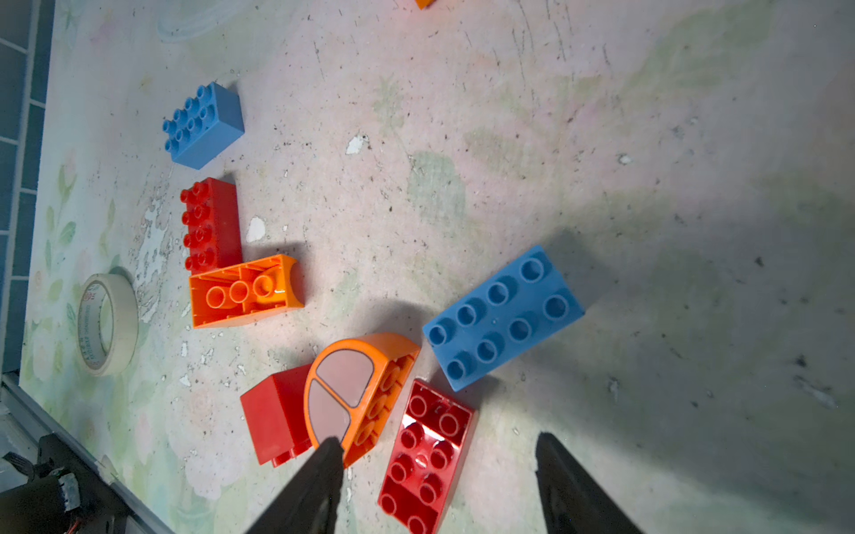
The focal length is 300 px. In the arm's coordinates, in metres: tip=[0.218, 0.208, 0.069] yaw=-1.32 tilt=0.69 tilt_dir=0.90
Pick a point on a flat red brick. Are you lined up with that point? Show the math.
Flat red brick: at (416, 490)
Spot straight below the gripper: (480, 401)
Offset right in the image ≈ -0.029 m
Offset up in the image ≈ -0.040 m
Image right, in the arm's axes = (cos(yaw), sin(yaw)) = (cos(-1.32), sin(-1.32)) = (0.248, -0.969)
Image up, in the arm's axes = (-sin(yaw), cos(yaw)) = (0.969, 0.248)
Move = offset right · image right + offset up · image up = -0.029 · (0.248, -0.969) + (-0.040) · (0.969, 0.248) = (-0.046, 0.018) m
Goal = tip + move = (0.218, 0.208) + (-0.046, 0.018) = (0.172, 0.226) m
Distance to move = √((-0.046)² + 0.018²) = 0.049 m
Lined up (within 0.02 m)? 0.049 ≥ 0.02, so no
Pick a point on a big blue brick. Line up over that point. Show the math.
Big blue brick: at (502, 313)
Spot straight below the gripper: (480, 401)
Offset right in the image ≈ 0.013 m
Offset up in the image ≈ 0.038 m
Image right, in the arm's axes = (cos(yaw), sin(yaw)) = (cos(-1.32), sin(-1.32)) = (0.248, -0.969)
Image up, in the arm's axes = (-sin(yaw), cos(yaw)) = (0.969, 0.248)
Move = offset right · image right + offset up · image up = 0.013 · (0.248, -0.969) + 0.038 · (0.969, 0.248) = (0.040, -0.003) m
Goal = tip + move = (0.218, 0.208) + (0.040, -0.003) = (0.258, 0.205) m
Distance to move = √(0.040² + (-0.003)²) = 0.040 m
Already lined up (within 0.02 m)? 0.040 ≥ 0.02, so no
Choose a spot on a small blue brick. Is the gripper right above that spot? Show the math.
Small blue brick: at (203, 126)
Spot straight below the gripper: (480, 401)
Offset right in the image ≈ -0.208 m
Offset up in the image ≈ 0.163 m
Image right, in the arm's axes = (cos(yaw), sin(yaw)) = (cos(-1.32), sin(-1.32)) = (0.248, -0.969)
Image up, in the arm's axes = (-sin(yaw), cos(yaw)) = (0.969, 0.248)
Move = offset right · image right + offset up · image up = -0.208 · (0.248, -0.969) + 0.163 · (0.969, 0.248) = (0.106, 0.242) m
Goal = tip + move = (0.218, 0.208) + (0.106, 0.242) = (0.324, 0.450) m
Distance to move = √(0.106² + 0.242²) = 0.264 m
Lined up (within 0.02 m)? 0.264 ≥ 0.02, so no
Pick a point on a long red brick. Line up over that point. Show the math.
Long red brick: at (211, 226)
Spot straight below the gripper: (480, 401)
Offset right in the image ≈ -0.194 m
Offset up in the image ≈ 0.091 m
Image right, in the arm's axes = (cos(yaw), sin(yaw)) = (cos(-1.32), sin(-1.32)) = (0.248, -0.969)
Image up, in the arm's axes = (-sin(yaw), cos(yaw)) = (0.969, 0.248)
Move = offset right · image right + offset up · image up = -0.194 · (0.248, -0.969) + 0.091 · (0.969, 0.248) = (0.040, 0.211) m
Goal = tip + move = (0.218, 0.208) + (0.040, 0.211) = (0.258, 0.419) m
Distance to move = √(0.040² + 0.211²) = 0.215 m
Already lined up (within 0.02 m)? 0.215 ≥ 0.02, so no
